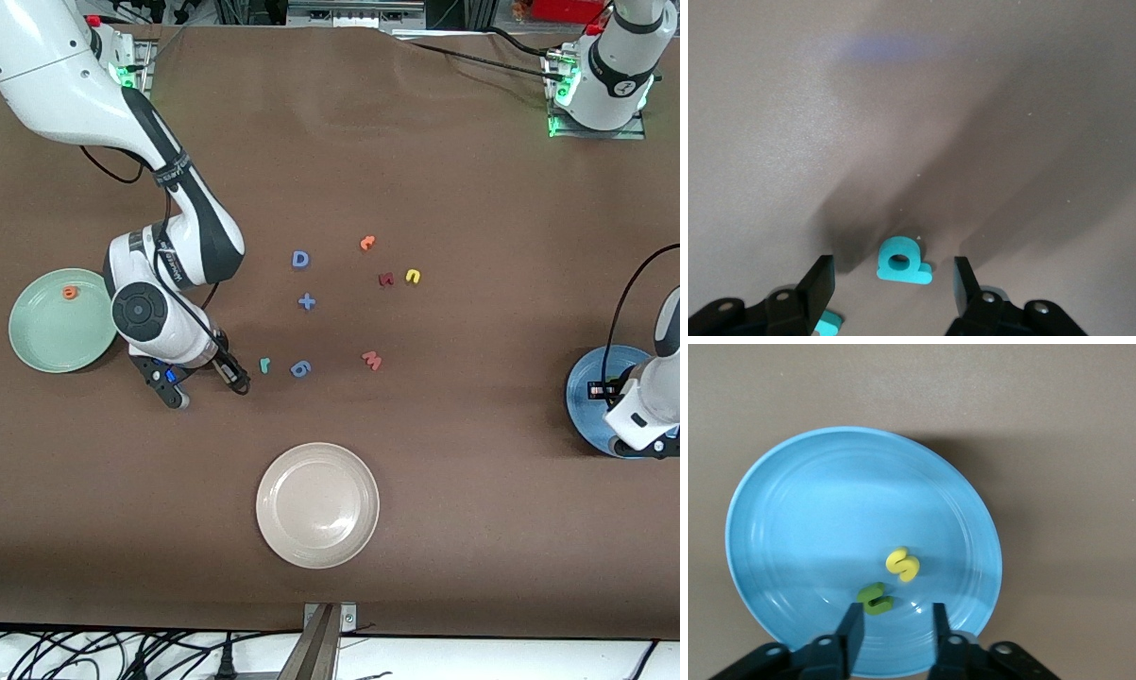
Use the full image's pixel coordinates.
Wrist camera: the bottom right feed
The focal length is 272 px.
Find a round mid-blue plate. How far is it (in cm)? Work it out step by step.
Pixel: (793, 519)
Edge pixels: (733, 494), (995, 605)
Apparent size = √((995 − 733)² + (605 − 494)²) = 285 px
Physical size ≈ 19.3 cm
Distance = focal length × physical size ÷ apparent size = 272 × 19.3 ÷ 285 = 18.4 cm
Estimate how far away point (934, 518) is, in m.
0.192
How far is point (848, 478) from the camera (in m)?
0.189
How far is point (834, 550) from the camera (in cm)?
21.0
